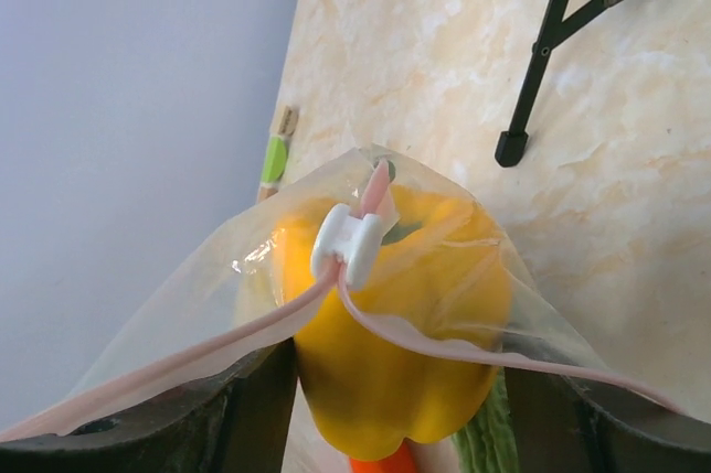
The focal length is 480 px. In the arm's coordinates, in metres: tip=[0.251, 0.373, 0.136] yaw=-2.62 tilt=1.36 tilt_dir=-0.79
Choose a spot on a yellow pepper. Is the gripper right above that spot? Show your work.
Yellow pepper: pixel (386, 394)
Where the gripper would land: (402, 333)
Offset right in the image: about 0.006 m (measured in the arm's xy plane; from this camera angle, the point appears left of the landing spot)
Offset up in the image: about -0.020 m
Image right, in the arm's axes = (cos(yaw), sin(yaw)) = (cos(-2.62), sin(-2.62)) = (-0.867, -0.498)
Image up, in the arm's axes = (-sin(yaw), cos(yaw)) = (0.498, -0.867)
Move = offset right * image right + offset up * image up = 0.006 * (-0.867, -0.498) + (-0.020) * (0.498, -0.867) = (-0.015, 0.014) m
Target = tip + move = (0.251, 0.373) + (-0.015, 0.014) = (0.236, 0.387) m
Distance to move = sqrt((-0.015)^2 + 0.014^2) = 0.021 m
Lined up (within 0.02 m)? 0.021 >= 0.02, so no
